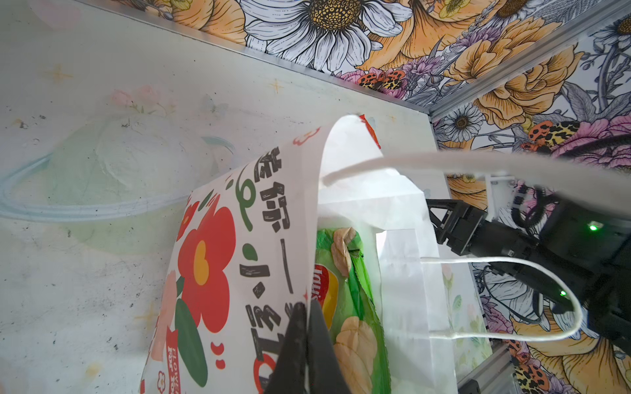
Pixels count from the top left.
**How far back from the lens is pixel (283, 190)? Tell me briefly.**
Maybe 11.0 centimetres.

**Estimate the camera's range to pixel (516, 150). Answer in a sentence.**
It's 64.6 centimetres away.

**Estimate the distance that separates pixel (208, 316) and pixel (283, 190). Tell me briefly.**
9.3 centimetres

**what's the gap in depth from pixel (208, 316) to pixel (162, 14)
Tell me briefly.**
Close to 26.8 centimetres.

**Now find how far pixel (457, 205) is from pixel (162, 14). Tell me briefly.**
roughly 58.6 centimetres

